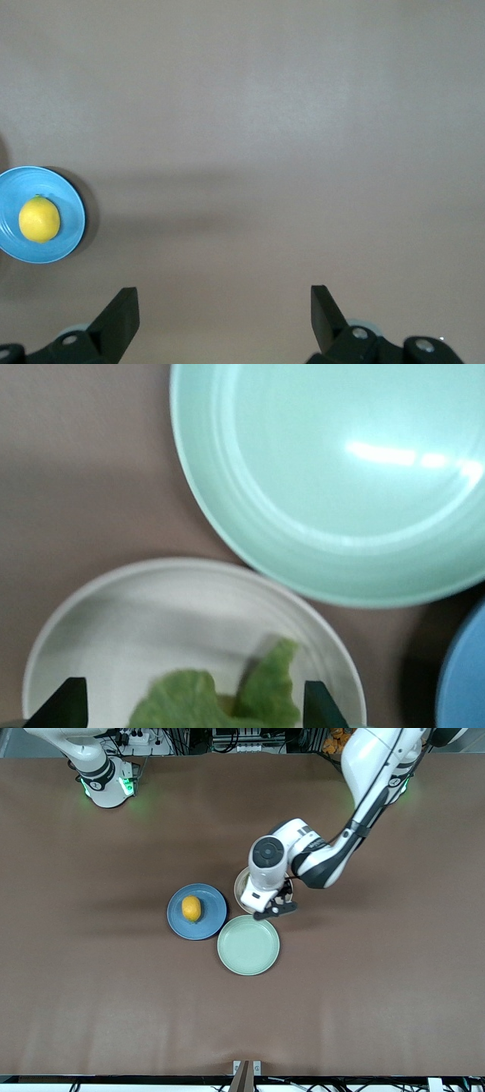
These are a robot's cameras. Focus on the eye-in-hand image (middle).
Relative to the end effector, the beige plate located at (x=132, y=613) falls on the left.
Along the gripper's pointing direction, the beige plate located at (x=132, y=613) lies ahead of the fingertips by 0.051 m.
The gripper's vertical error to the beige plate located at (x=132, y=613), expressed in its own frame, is 0.026 m up.
